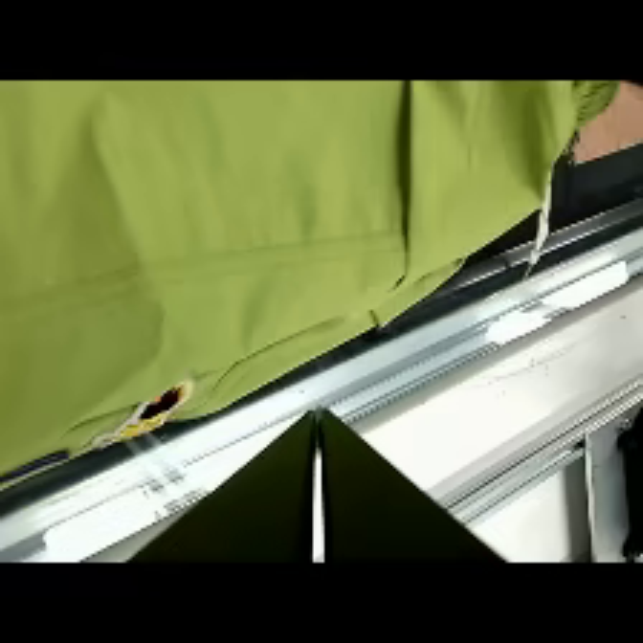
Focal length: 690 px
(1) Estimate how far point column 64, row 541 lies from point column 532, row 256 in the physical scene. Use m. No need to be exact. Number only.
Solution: 0.33
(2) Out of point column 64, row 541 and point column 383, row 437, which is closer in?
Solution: point column 64, row 541
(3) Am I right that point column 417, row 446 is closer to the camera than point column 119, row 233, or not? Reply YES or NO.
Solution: NO
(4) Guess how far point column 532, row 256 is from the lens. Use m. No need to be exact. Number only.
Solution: 0.46
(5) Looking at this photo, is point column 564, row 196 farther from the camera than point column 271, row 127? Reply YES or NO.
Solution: YES
